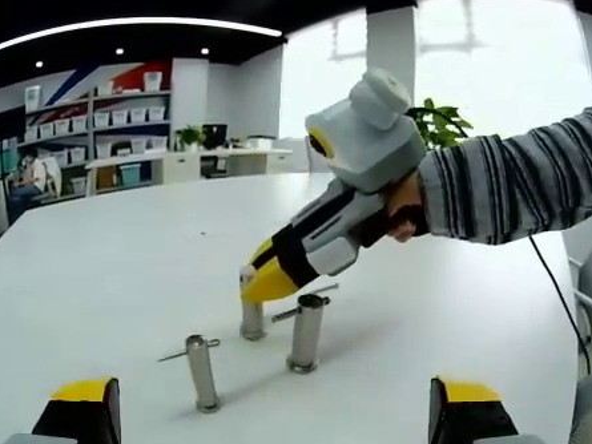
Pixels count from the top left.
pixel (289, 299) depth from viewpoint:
30.6 centimetres
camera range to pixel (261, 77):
464.3 centimetres
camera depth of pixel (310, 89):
371.6 centimetres
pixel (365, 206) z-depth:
19.1 centimetres
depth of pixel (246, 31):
412.7 centimetres
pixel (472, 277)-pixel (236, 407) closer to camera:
pixel (236, 407)
